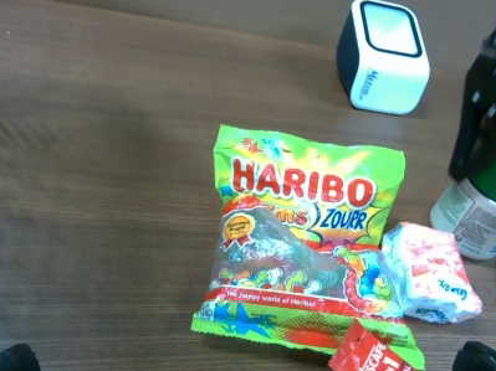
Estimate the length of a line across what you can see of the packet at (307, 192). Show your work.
Physical size ≈ 13.1 cm
Edge pixels: (216, 179), (390, 205)
Apparent size = √((390 - 216)² + (205 - 179)²) = 176 px
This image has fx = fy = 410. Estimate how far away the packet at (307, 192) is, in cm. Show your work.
Depth = focal length · physical size / apparent size = 410 · 13.1 / 176 = 30.5 cm
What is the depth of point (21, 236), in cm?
26.6
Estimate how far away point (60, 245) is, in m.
0.267
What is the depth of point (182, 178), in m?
0.336
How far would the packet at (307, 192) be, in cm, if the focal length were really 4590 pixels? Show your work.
Depth = focal length · physical size / apparent size = 4590 · 13.1 / 176 = 341.6 cm
